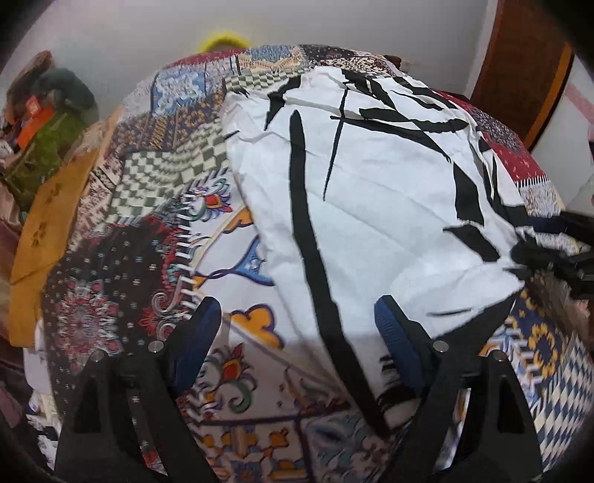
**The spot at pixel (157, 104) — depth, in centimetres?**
37.8

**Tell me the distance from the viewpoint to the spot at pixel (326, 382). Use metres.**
0.097

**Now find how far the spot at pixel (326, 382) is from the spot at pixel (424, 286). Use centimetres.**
7.4

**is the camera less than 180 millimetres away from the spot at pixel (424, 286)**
yes

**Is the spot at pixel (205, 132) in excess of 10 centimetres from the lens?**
yes

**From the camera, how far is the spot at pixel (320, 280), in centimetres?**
12.2

